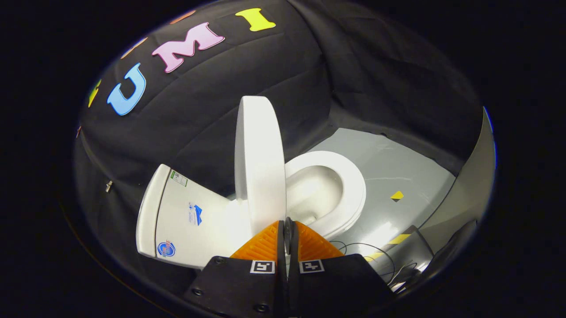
The cistern at column 185, row 216 has a depth from the camera of 0.296 m.
The depth offset of pixel column 191, row 196 relative to the toilet lid at column 258, row 163 is 0.238 m.
Between pixel column 336, row 260 and pixel column 231, row 83, the one that comes first in depth is pixel column 336, row 260.
distance from pixel column 343, row 72 to the toilet lid at column 258, row 163 is roughly 0.977 m
